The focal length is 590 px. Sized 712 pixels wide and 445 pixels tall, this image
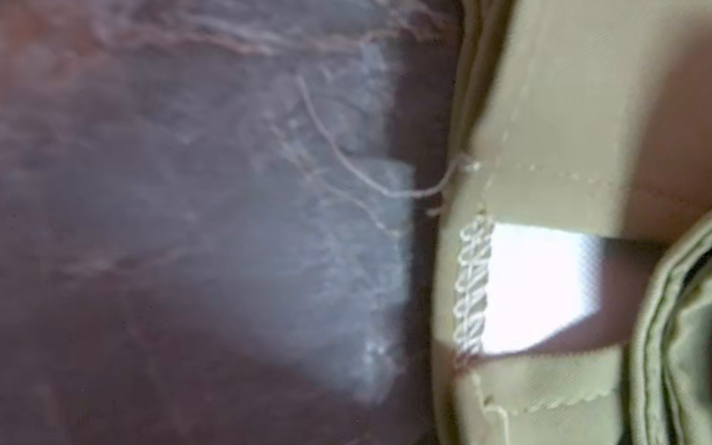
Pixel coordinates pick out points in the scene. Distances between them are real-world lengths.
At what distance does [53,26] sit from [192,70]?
13mm

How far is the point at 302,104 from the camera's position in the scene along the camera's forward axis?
0.258 ft

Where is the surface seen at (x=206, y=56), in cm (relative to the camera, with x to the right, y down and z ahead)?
(-1.6, -1.8, 7.3)

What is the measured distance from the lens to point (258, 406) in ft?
0.262

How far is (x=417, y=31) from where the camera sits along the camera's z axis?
0.085 metres

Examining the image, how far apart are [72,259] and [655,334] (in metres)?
0.079

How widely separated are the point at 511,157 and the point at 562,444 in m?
0.046

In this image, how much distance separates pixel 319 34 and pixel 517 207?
3.4cm

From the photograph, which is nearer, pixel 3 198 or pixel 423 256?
pixel 3 198

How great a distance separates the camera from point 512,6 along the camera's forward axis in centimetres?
7.6

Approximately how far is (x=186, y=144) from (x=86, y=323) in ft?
0.066

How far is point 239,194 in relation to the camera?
0.076 m

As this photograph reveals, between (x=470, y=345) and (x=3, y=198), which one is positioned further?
(x=470, y=345)

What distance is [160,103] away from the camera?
2.82 inches

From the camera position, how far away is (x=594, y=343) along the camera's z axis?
0.096m

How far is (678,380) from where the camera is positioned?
9.1 cm

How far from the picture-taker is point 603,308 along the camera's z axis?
9.6 cm

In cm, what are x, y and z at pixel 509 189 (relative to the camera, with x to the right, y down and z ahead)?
(2.2, -0.4, 8.3)

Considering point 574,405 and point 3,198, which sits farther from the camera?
point 574,405

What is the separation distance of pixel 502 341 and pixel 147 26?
0.197 feet

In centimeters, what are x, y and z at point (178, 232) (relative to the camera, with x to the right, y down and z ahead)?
(-1.9, 0.1, 7.4)
